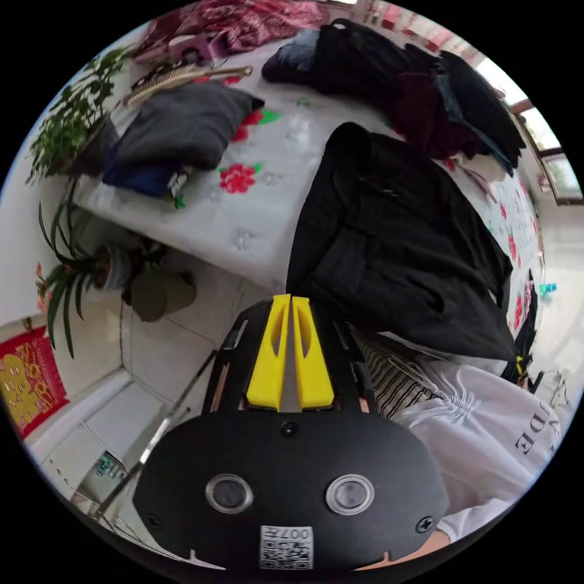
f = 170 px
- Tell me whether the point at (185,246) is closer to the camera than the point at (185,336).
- Yes.
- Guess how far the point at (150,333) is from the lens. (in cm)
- Approximately 100.0 cm.
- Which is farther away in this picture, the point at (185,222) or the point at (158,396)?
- The point at (158,396).
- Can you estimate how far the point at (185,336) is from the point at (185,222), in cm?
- Approximately 103.2 cm.
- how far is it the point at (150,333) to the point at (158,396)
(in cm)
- Approximately 63.9 cm.
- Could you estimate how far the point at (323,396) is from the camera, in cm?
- Approximately 6.1 cm.
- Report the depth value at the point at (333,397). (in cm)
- Approximately 6.1 cm.
